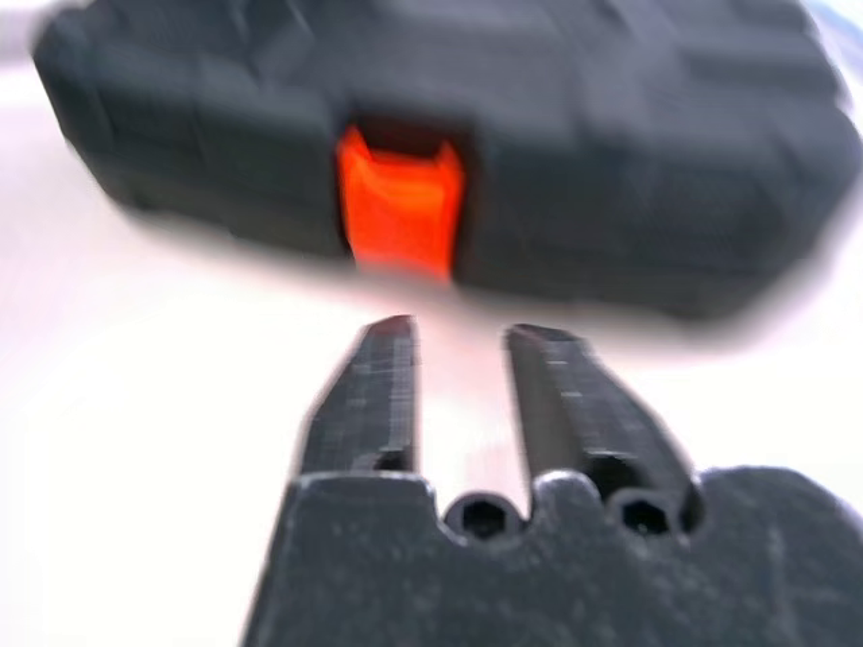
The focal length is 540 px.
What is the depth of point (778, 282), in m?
0.15
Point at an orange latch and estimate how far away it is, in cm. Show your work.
Position in the image: (399, 198)
Edge pixels: (341, 194), (459, 213)
Apparent span = sqrt((459 - 341)^2 + (213 - 194)^2) = 120 px
Real span ≈ 3.1 cm
Distance = focal length * real span / apparent span = 540 * 3.1 / 120 = 13.9 cm
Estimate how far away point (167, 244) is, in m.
0.19
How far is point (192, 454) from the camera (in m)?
0.14
